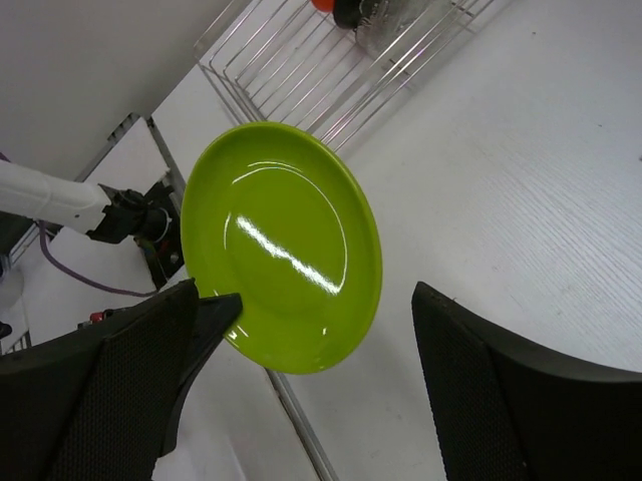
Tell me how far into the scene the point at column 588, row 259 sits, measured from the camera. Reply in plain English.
The camera sees the point at column 588, row 259 at a depth of 40.1 centimetres.

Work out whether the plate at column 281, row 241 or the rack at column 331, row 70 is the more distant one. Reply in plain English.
When the plate at column 281, row 241 and the rack at column 331, row 70 are compared by camera distance, the farther is the rack.

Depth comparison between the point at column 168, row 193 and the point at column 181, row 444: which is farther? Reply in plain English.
Comparing how far the point at column 168, row 193 and the point at column 181, row 444 are from the camera, the farther is the point at column 168, row 193.

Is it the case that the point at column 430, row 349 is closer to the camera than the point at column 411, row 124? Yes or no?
yes

